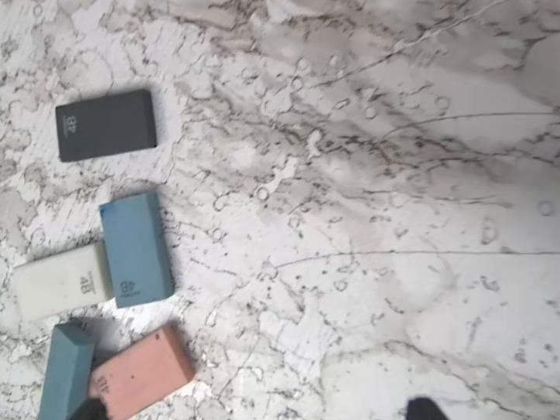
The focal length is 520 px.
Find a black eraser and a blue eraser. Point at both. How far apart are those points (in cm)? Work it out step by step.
Black eraser: at (106, 126), depth ≈ 23.9 cm
Blue eraser: at (132, 216), depth ≈ 23.3 cm
Offset in the image plane ≈ 4.0 cm
Depth offset = 23.9 − 23.3 = 0.6 cm
Straight-line distance = √(offset in the image plane² + depth offset²) = √(4.0² + 0.6²) = 4.0 cm
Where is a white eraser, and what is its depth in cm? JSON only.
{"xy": [65, 281], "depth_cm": 23.9}
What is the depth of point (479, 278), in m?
0.208
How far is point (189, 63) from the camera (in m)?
0.241
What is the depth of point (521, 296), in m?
0.204
